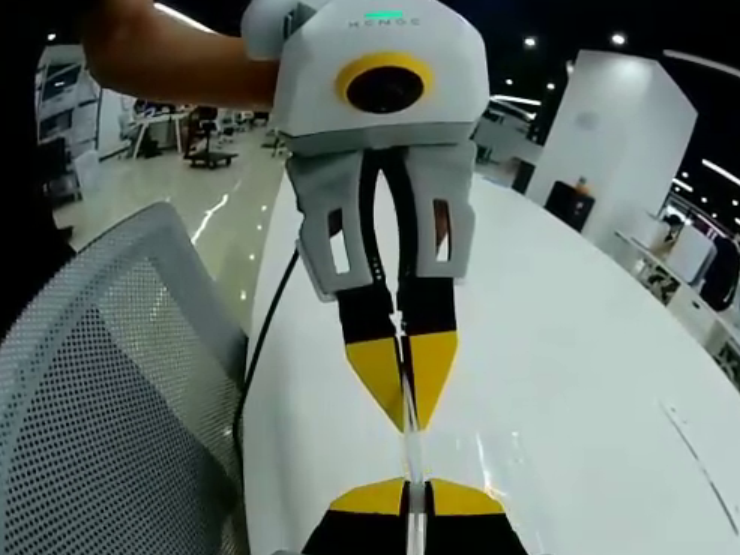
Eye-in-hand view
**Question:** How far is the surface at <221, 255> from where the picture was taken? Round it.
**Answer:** 208 centimeters

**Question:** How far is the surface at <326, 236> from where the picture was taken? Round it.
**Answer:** 13 centimeters

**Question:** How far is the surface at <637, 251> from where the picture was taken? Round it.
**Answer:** 169 centimeters

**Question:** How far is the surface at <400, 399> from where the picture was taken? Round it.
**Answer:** 14 centimeters

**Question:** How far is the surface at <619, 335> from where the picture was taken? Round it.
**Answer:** 48 centimeters

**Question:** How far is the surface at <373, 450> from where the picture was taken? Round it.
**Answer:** 23 centimeters

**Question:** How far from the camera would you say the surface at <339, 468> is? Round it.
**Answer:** 21 centimeters

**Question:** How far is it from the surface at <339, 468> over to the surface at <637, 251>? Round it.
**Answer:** 247 centimeters

